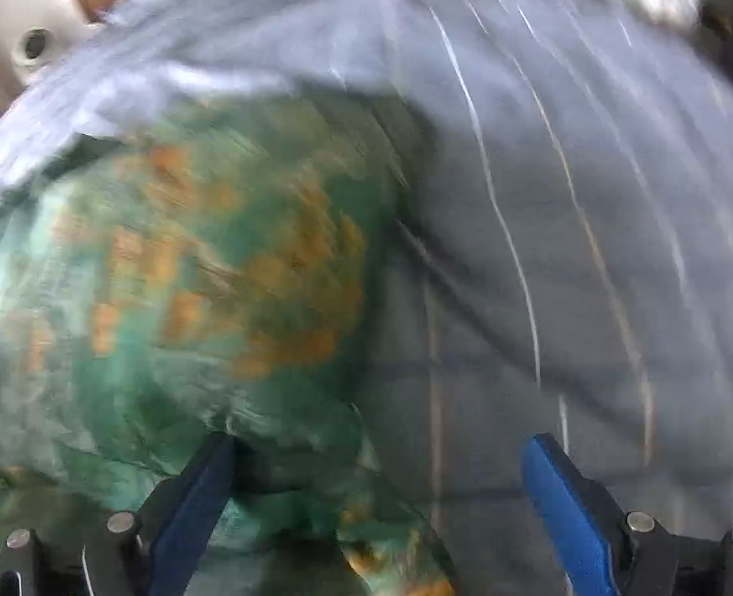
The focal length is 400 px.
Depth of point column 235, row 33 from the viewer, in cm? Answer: 42.1 centimetres from the camera.
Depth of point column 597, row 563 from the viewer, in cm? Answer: 5.5 centimetres from the camera.
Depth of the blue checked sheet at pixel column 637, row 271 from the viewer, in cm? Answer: 15.3 centimetres from the camera.
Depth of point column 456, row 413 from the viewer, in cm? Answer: 13.5 centimetres from the camera.
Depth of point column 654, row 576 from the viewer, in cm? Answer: 4.4 centimetres from the camera.
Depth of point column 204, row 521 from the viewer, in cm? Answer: 8.1 centimetres from the camera.
